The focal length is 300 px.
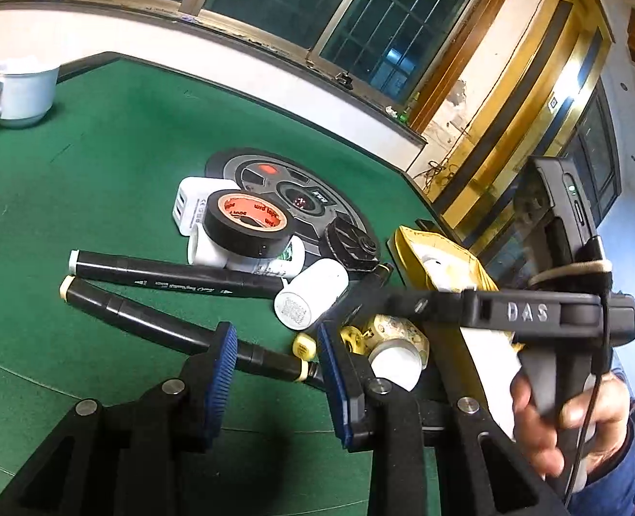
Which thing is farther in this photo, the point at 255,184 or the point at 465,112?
the point at 465,112

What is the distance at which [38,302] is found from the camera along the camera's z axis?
0.103m

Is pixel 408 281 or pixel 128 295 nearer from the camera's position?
pixel 128 295

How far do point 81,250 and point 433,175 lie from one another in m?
1.823

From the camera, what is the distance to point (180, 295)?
0.164m

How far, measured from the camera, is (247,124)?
1.502 ft

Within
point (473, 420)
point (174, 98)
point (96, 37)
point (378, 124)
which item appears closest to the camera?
point (473, 420)

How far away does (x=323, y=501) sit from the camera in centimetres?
11.8

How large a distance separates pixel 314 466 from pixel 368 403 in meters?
0.090

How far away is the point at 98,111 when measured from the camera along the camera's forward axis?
0.838ft

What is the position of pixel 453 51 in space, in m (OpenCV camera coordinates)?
(0.777, -1.082, 1.196)

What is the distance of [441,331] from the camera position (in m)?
0.252

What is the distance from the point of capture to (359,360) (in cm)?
9.7

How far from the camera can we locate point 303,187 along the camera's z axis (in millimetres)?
371

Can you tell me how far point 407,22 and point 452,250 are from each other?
4.984ft

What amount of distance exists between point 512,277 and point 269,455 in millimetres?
3714

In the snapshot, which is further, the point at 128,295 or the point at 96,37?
the point at 96,37

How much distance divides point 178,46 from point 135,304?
1280 millimetres

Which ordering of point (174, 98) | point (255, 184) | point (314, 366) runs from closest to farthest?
point (314, 366) → point (255, 184) → point (174, 98)

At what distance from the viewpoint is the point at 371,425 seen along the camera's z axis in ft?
0.232

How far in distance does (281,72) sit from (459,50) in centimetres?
97.5

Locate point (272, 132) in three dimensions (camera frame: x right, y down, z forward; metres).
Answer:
(-0.075, -0.221, 0.488)

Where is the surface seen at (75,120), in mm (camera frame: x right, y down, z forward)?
(-259, -153, 220)
